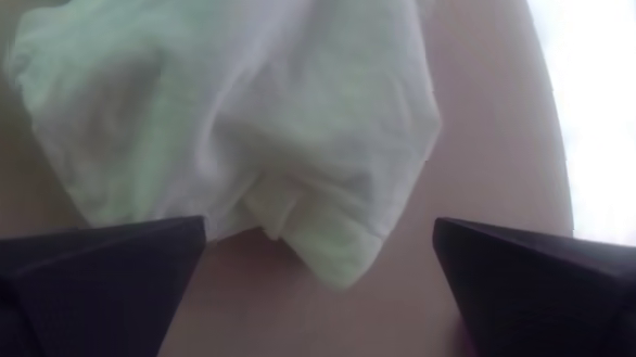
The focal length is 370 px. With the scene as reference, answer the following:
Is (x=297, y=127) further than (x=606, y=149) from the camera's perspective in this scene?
No

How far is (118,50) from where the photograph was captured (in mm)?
134

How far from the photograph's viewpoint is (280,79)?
0.170 metres

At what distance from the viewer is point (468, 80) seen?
0.390m

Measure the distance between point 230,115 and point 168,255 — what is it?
0.090 meters

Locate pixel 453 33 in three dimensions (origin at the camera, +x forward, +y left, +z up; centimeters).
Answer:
(38.1, -15.5, 16.2)

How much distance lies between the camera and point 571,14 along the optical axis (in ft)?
1.889

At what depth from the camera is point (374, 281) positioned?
1.098ft

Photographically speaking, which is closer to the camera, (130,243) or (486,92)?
(130,243)

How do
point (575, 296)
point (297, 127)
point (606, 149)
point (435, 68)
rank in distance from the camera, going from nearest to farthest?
point (575, 296) → point (297, 127) → point (435, 68) → point (606, 149)

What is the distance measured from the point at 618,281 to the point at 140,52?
16.7cm

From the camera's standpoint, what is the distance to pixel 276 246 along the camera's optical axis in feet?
0.959

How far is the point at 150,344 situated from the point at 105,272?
0.097 feet

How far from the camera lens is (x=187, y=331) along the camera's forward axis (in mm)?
260

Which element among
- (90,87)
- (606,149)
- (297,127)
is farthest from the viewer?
(606,149)

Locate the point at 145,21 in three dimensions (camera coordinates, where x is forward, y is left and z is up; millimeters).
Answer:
(138, 75, 66)

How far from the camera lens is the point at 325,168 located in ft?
0.601

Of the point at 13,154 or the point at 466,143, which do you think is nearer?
the point at 13,154

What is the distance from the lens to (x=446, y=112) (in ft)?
1.225

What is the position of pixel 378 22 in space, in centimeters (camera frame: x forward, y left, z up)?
(17.9, -3.1, 8.0)

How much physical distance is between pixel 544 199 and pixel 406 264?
0.878 feet

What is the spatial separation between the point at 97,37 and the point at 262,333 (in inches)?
9.75

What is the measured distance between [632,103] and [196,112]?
0.769 m
